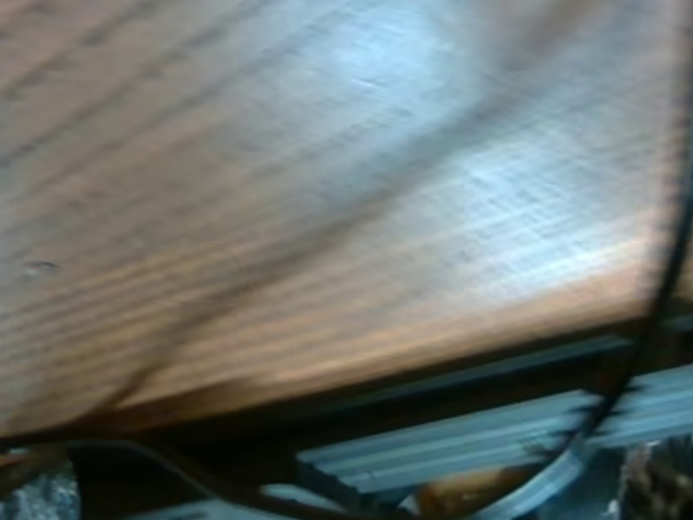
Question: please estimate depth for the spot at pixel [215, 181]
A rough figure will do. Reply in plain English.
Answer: I'd estimate 4 inches.

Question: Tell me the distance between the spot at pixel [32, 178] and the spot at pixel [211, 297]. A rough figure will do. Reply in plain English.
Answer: 2 inches

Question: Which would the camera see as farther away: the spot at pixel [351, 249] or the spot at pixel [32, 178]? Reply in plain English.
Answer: That would be the spot at pixel [351, 249].

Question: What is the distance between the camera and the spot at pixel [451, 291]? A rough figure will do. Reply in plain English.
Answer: 6 inches.

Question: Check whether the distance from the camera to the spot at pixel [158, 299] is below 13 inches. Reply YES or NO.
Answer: YES

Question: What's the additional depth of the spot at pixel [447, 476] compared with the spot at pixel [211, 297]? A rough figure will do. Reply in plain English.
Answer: 3 inches farther.

